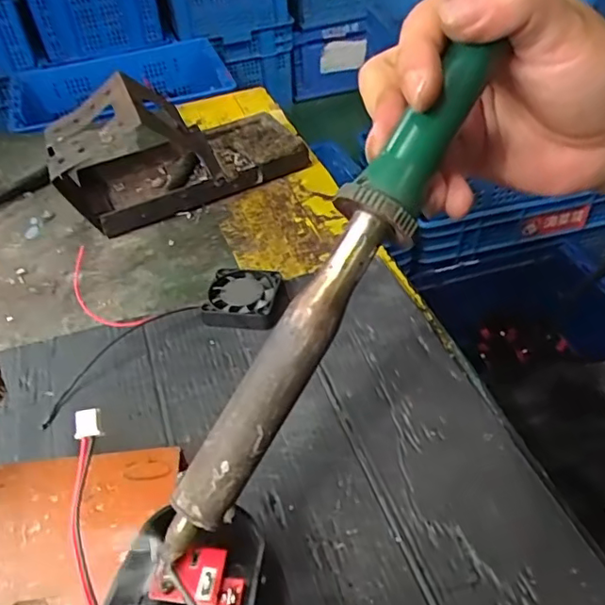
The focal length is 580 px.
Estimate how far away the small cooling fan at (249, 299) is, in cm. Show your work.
Edges: (202, 304), (287, 304)
True size ≈ 4.9 cm
Size in the image = 287 - 202 = 85 px
Depth = focal length · true size / size in the image = 580 · 4.9 / 85 = 33.4 cm
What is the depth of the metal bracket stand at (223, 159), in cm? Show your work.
Edges: (55, 187), (267, 113)
True size ≈ 16.0 cm
Size in the image = √((267 - 55)² + (187 - 113)²) = 225 px
Depth = focal length · true size / size in the image = 580 · 16.0 / 225 = 41.2 cm
